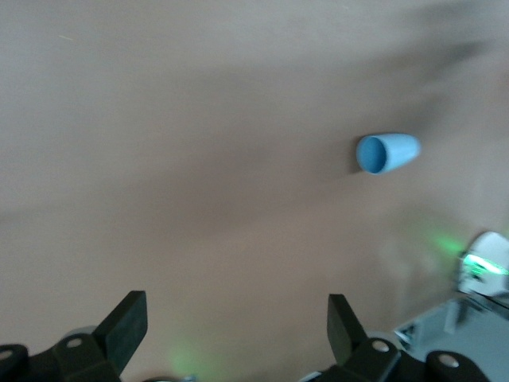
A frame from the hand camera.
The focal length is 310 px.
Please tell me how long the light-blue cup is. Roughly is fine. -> 13 cm
